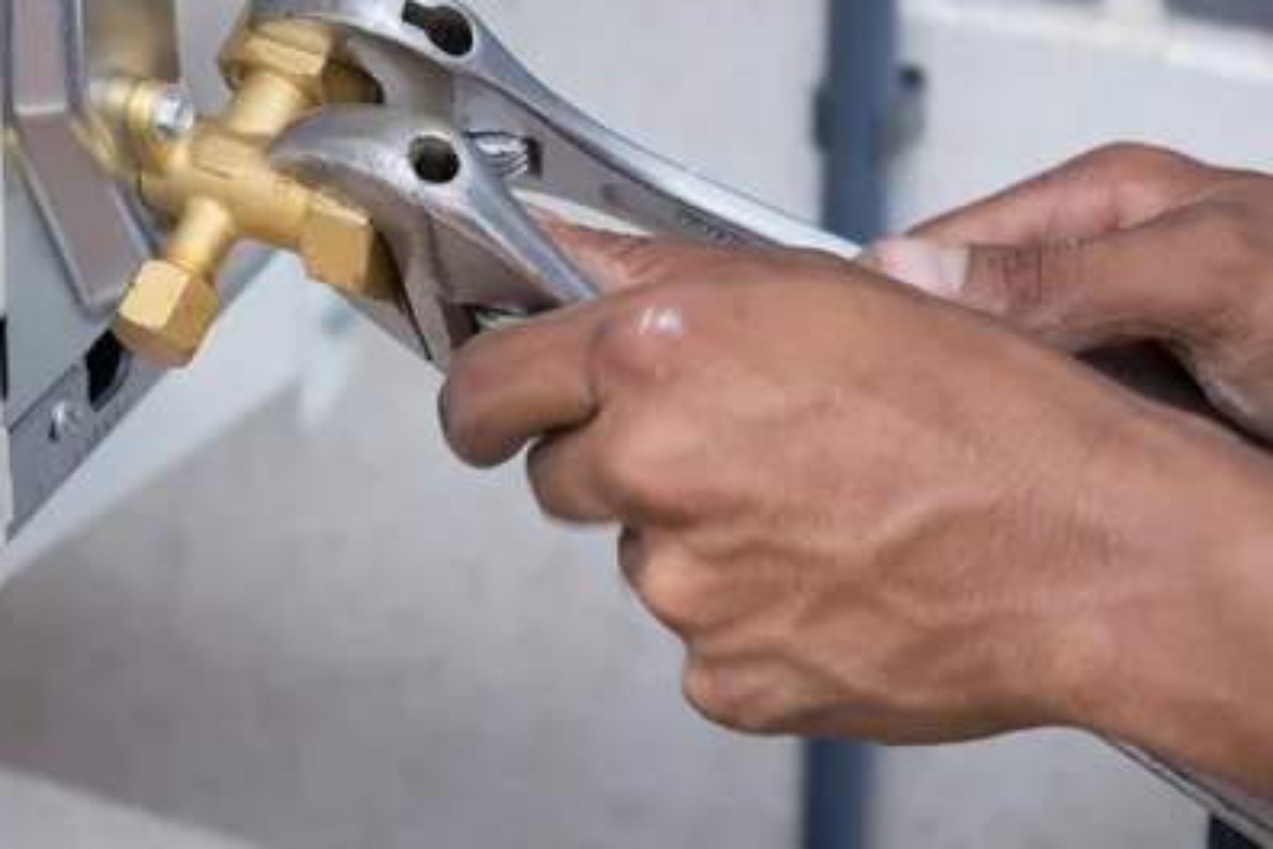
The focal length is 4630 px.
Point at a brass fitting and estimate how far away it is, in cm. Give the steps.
Pixel: (233, 213)
Edge pixels: (123, 342), (313, 101)
Apparent size = sqrt((313 - 123)^2 + (342 - 101)^2) = 307 px
Physical size ≈ 6.3 cm
Distance = focal length * physical size / apparent size = 4630 * 6.3 / 307 = 95.0 cm
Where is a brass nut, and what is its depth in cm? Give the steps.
Pixel: (290, 65)
Edge pixels: (223, 46), (371, 91)
Apparent size = sqrt((371 - 223)^2 + (91 - 46)^2) = 155 px
Physical size ≈ 3.2 cm
Distance = focal length * physical size / apparent size = 4630 * 3.2 / 155 = 95.6 cm
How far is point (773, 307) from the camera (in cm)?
87.3
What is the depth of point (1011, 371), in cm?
87.0
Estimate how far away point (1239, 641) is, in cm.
86.6
